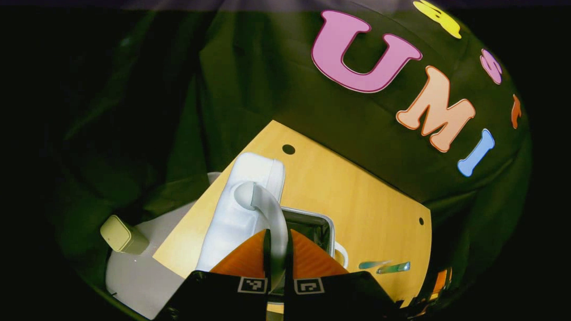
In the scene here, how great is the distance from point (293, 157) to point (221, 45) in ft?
1.897

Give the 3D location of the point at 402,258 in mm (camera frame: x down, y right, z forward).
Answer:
(449, 486, 456)

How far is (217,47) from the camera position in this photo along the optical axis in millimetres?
477

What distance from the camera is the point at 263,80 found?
1.813 feet

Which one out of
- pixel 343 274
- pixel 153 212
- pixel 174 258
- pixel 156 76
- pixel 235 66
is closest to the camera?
pixel 343 274

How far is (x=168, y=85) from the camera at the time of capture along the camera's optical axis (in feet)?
1.538

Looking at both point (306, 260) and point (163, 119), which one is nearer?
point (306, 260)

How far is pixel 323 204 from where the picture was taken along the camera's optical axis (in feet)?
1.709

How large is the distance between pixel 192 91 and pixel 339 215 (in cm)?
83.5

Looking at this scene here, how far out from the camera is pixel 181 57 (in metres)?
0.427

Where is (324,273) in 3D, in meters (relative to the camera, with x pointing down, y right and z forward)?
(0.071, 0.022, 0.072)

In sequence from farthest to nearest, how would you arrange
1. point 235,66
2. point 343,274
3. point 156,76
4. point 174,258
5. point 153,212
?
point 153,212, point 235,66, point 156,76, point 174,258, point 343,274

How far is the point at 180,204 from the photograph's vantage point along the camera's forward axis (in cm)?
95.7

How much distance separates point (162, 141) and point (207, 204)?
1.737ft

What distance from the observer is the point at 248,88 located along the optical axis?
606 millimetres

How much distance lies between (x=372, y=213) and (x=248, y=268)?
62.0 centimetres

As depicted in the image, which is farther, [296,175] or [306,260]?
[296,175]

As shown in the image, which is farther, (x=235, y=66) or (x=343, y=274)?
(x=235, y=66)

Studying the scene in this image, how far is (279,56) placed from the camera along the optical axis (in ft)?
1.478

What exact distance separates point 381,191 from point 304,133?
447 mm

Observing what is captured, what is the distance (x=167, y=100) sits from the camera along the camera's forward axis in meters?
0.522

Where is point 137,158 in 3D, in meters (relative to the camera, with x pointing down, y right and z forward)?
(-0.012, -0.638, 0.523)

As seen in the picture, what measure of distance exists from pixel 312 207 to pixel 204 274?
18.63 inches
